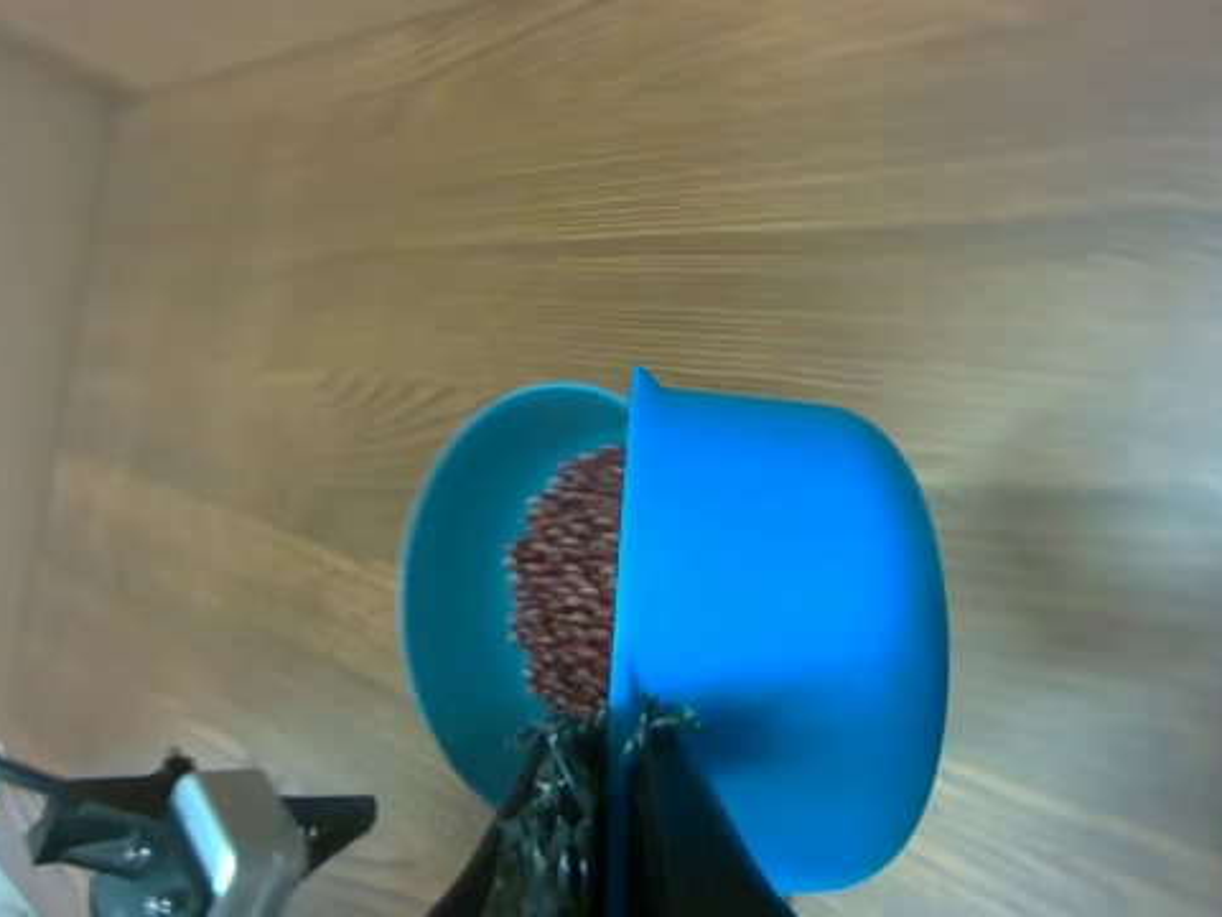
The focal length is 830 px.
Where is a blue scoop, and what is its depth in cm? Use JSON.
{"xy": [782, 632], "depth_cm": 10.0}
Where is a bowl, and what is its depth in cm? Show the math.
Location: (551, 421)
Edges: (440, 748), (543, 385)
Size in pixels = √((543 - 440)² + (748 - 385)²) = 377 px
Physical size ≈ 15.6 cm
Depth = focal length · physical size / size in pixels = 830 · 15.6 / 377 = 34.3 cm
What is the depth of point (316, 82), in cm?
64.7
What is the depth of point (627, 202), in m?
0.448
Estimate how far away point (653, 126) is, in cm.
44.4
